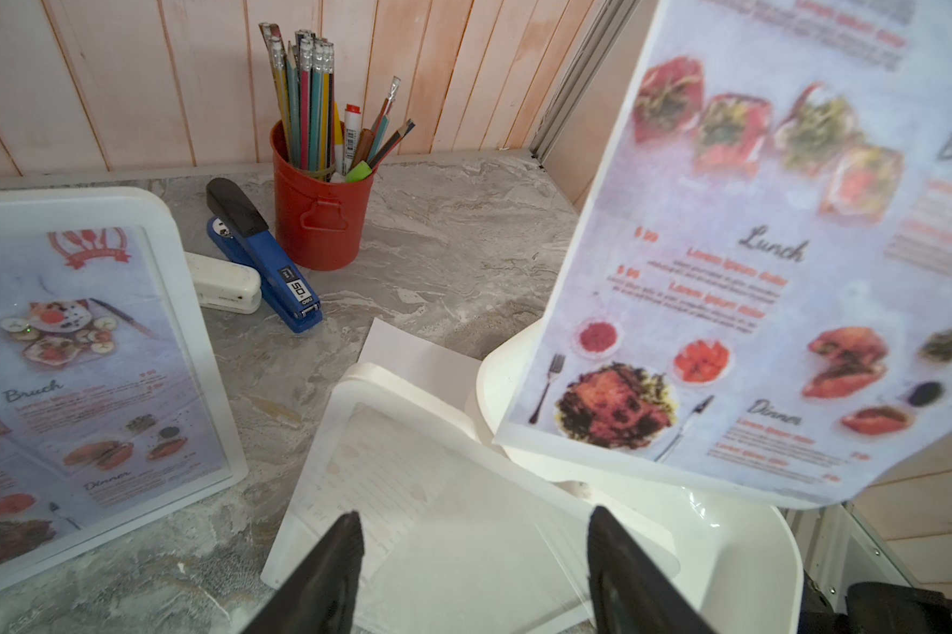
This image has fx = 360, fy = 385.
[request] A vertical line starts at the photo's centre and slides sideways. To cross the blue stapler before reaching a side edge, which way should it slide, right or left?
1) right 2) left
[reply] 2
[request] Which side of the blue stapler do I put my fingers on to slide it farther from the gripper, right or left, in the camera view?
1) right 2) left
[reply] 1
